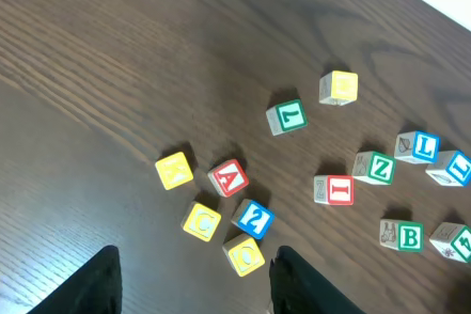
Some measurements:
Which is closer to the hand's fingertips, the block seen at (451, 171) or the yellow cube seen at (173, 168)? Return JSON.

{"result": "yellow cube"}

